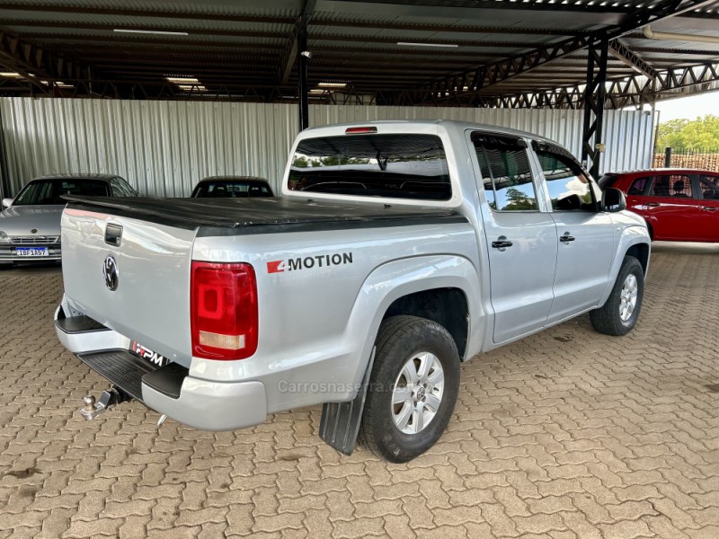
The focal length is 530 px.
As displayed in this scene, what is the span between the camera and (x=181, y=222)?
2.25m

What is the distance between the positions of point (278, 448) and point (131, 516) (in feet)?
2.99

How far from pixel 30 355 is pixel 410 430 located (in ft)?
11.8

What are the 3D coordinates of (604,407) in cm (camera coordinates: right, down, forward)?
(175, 99, 383)

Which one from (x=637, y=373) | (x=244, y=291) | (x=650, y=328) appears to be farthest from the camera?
(x=650, y=328)

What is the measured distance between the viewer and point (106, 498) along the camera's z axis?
2.72 metres

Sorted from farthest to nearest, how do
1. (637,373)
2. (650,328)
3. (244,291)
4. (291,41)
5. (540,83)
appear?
(540,83), (291,41), (650,328), (637,373), (244,291)

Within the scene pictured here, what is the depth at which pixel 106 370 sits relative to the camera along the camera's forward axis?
2746 millimetres

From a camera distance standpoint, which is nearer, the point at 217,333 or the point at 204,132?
the point at 217,333

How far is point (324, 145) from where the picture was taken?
4145mm

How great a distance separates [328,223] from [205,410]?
3.14ft

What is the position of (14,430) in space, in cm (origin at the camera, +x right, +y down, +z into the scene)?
(-218, 102, 339)

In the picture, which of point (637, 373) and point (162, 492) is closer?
point (162, 492)

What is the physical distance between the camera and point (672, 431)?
3484 millimetres

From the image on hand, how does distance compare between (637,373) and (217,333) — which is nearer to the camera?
(217,333)

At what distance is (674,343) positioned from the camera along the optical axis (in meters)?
5.26

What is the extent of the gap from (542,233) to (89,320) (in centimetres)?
303

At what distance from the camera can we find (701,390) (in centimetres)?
414

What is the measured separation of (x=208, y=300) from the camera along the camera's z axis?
2158 mm

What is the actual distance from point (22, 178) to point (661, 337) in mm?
12989

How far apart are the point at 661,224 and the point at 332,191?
9.31m

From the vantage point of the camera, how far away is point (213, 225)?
2.12 meters

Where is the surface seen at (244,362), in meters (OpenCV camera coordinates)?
(-0.47, 0.38, 2.19)
